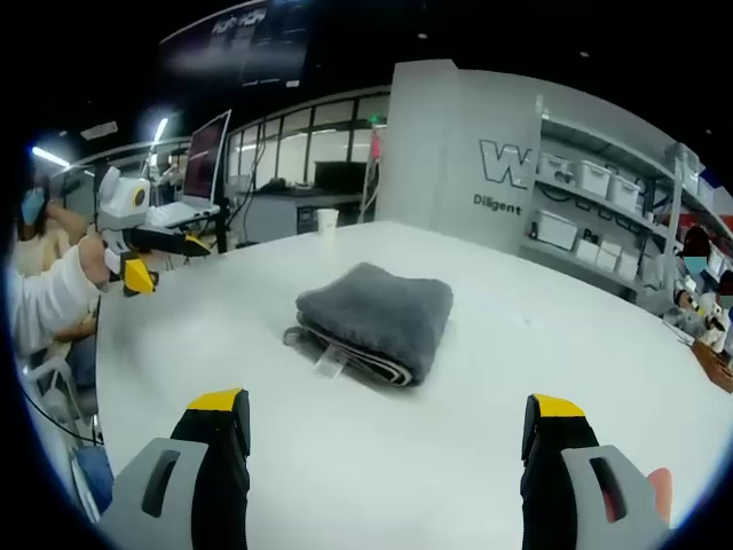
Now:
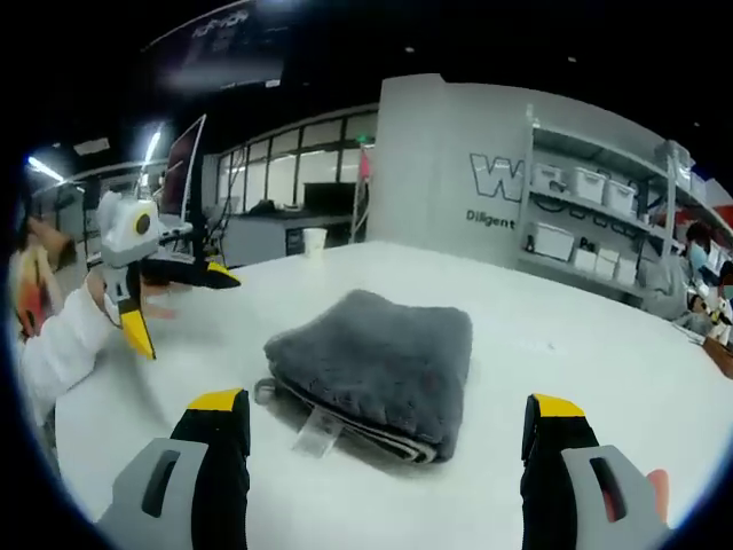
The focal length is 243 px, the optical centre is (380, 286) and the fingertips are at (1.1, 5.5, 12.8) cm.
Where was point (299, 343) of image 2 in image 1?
[321, 298]
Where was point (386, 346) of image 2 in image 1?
[383, 303]
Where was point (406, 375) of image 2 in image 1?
[395, 322]
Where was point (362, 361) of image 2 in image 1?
[365, 311]
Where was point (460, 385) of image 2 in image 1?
[436, 335]
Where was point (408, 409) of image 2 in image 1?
[393, 341]
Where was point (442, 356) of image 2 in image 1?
[422, 312]
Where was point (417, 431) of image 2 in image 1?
[397, 355]
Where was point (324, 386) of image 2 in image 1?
[338, 325]
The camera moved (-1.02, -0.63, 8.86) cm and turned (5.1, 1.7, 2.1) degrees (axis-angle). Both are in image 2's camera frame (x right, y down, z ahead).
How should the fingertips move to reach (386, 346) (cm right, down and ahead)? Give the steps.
In image 1: (383, 303)
Lens distortion: too large to triangulate
Estimated depth ≈ 21.9 cm
Right of the camera ≈ 0.6 cm
Down from the camera ≈ 5.6 cm
From the fingertips = (right, down, depth) − fingertips = (0.6, 5.6, 21.9) − (1.1, 5.5, 12.8) = (-0.5, 0.1, 9.1) cm
Between the fingers? no
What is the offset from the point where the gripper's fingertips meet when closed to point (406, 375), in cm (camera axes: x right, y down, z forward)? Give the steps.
In image 1: (395, 322)
Lens distortion: too large to triangulate
Estimated depth ≈ 18.4 cm
Right of the camera ≈ 2.1 cm
Down from the camera ≈ 7.1 cm
From the fingertips = (right, down, depth) − fingertips = (2.1, 7.1, 18.4) − (1.1, 5.5, 12.8) = (1.0, 1.6, 5.6) cm
Between the fingers? no
